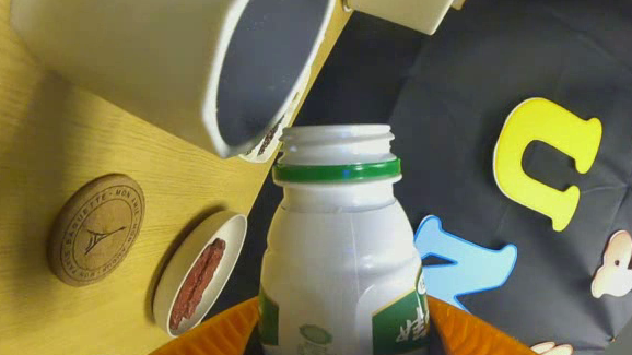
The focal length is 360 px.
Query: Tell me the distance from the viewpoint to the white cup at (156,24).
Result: About 53 mm
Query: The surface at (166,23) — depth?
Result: About 52 mm
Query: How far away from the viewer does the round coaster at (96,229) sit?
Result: About 179 mm
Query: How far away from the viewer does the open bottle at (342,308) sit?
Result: About 93 mm
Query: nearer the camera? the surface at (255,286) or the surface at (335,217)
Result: The surface at (335,217)
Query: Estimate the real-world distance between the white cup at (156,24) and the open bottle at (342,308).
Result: About 90 mm
